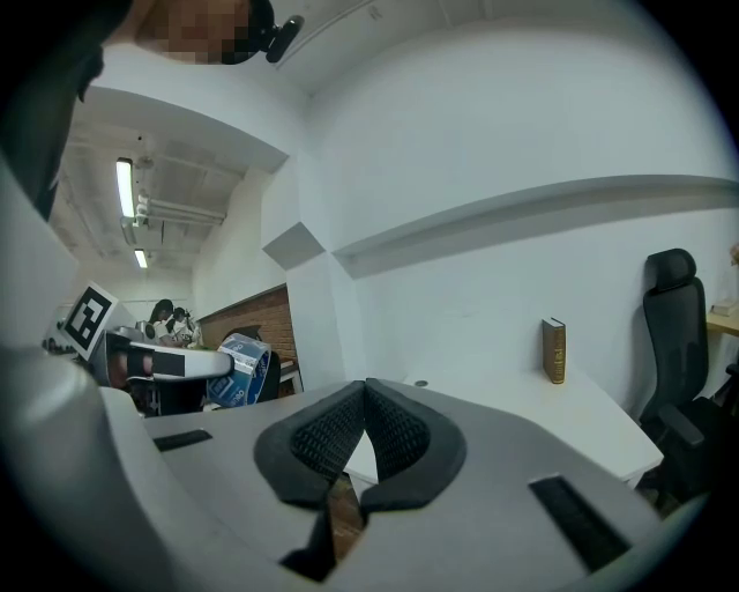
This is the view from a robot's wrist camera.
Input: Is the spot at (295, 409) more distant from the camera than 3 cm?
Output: Yes.
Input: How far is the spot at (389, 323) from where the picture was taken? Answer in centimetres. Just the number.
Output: 91.8
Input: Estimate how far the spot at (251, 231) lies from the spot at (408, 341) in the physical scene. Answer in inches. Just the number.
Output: 69.5
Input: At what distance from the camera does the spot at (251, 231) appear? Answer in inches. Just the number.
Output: 59.6
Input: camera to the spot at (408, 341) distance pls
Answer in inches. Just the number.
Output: 34.1
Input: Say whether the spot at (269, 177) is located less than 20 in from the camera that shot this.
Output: No.
